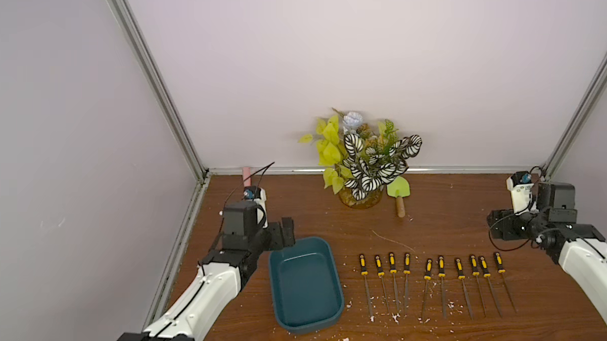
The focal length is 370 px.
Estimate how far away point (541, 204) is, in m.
0.699
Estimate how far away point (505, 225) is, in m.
0.796
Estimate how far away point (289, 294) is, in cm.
95.6
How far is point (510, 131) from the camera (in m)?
1.153
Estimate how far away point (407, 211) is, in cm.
111.7
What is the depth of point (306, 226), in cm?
110.3
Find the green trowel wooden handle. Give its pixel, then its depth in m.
(400, 189), 1.193 m
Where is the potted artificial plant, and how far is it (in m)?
(358, 160), 0.901 m
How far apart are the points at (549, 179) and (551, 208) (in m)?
0.688
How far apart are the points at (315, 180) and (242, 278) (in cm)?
41.1
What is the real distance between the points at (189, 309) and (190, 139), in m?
0.818
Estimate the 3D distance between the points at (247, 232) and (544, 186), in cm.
57.0
